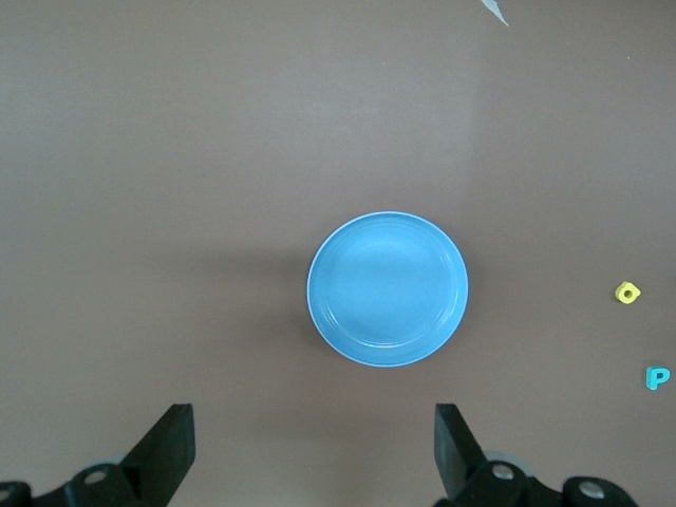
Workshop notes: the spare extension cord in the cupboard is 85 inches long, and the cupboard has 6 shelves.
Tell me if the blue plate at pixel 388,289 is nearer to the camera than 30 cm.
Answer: no
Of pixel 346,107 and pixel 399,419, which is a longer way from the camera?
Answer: pixel 399,419
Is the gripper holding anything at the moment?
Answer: No, nothing.
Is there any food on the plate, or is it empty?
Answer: It's empty.
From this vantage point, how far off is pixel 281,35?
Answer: 46.9 cm
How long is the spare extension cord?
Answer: The spare extension cord is 85 inches long.
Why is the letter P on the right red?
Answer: It's blue, not red.
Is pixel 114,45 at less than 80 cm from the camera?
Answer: yes
